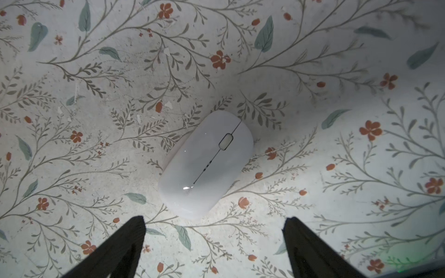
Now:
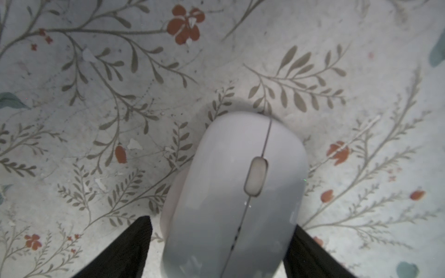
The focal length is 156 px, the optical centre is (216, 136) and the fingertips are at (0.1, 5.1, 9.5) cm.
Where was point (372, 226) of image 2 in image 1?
[276, 202]
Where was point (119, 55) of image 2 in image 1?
[182, 58]
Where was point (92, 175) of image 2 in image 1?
[136, 112]
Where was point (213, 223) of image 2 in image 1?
[198, 153]
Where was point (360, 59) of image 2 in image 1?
[292, 111]
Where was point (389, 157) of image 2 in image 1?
[294, 166]
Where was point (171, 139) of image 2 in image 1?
[190, 110]
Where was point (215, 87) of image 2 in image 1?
[222, 94]
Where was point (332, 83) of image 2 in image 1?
[277, 117]
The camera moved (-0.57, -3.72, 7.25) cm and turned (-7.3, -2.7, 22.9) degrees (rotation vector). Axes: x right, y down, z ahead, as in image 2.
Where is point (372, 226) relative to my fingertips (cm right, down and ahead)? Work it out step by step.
Match in image 1: (276, 202)
Lens distortion: small
Without the rotation = (276, 202) rotated by (7.3, 2.7, -22.9) degrees = (299, 152)
Parallax in y = 152 − 226 = -74 px
Pixels from centre = 152 − 136 = 16 px
Depth = (focal length × move down − pixels from centre × move ahead) / parallax = (156 × (-3.72) − 16 × 7.25) / (-74) = (-580.32 − 116) / (-74) = -696.32 / (-74) = 9.4 cm
Right of the camera ≈ 9.4 cm
Down from the camera ≈ 5.1 cm
Offset = (right, down, depth) − fingertips = (9.4, 5.1, 9.4) − (0.1, 5.1, 9.5) = (9.3, 0.0, -0.1) cm
Would closing now pinch that exact spot? no
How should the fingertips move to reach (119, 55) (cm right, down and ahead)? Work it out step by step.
Match in image 1: (182, 58)
Lens distortion: small, but non-square pixels can throw off triangulation
Depth by eye ≈ 8.9 cm
Right of the camera ≈ -5.5 cm
Down from the camera ≈ -4.3 cm
Offset = (right, down, depth) − fingertips = (-5.5, -4.3, 8.9) − (0.1, 5.1, 9.5) = (-5.6, -9.4, -0.6) cm
Would closing now pinch that exact spot? no
